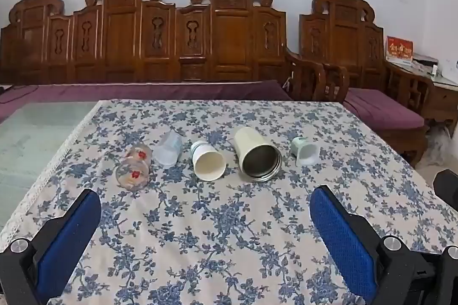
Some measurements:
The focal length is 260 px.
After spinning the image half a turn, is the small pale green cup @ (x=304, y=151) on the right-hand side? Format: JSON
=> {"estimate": "no"}
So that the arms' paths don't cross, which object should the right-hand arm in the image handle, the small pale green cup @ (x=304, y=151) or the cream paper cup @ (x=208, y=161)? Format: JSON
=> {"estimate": "the small pale green cup"}
